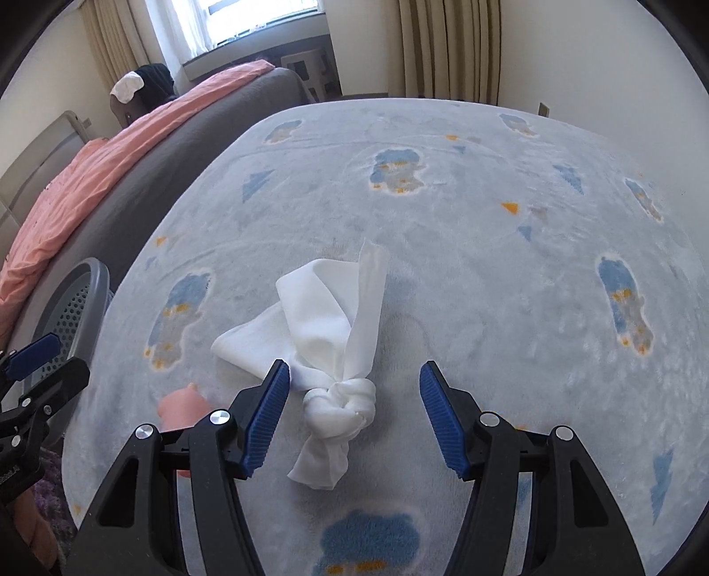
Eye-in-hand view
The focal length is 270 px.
### At what distance from the camera does the point at [421, 356] appear?
13.6 cm

### Estimate depth: the point at [459, 327].
14.1 cm

### depth check: the point at [165, 363] beyond the point at [148, 286]?
no

### Measure the point at [148, 286] to the point at [421, 356], straight line.
23.8 cm

